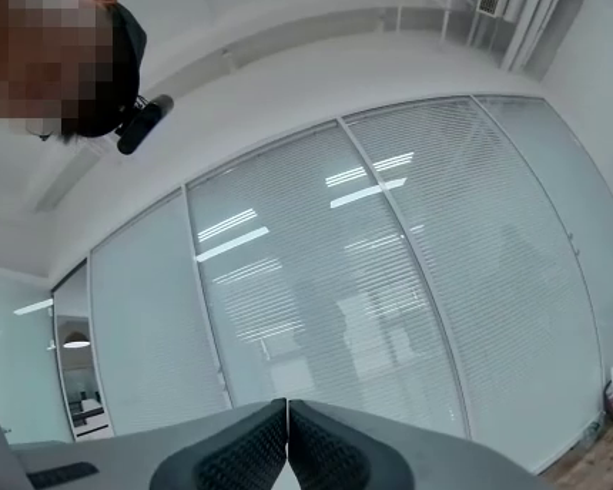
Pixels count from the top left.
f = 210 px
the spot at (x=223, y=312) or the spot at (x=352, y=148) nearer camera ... The spot at (x=223, y=312)
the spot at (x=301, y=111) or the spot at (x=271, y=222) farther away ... The spot at (x=301, y=111)
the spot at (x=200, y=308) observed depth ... 0.98 m
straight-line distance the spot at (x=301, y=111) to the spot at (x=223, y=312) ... 1.33 m
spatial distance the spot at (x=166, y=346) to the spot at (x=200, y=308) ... 0.31 m
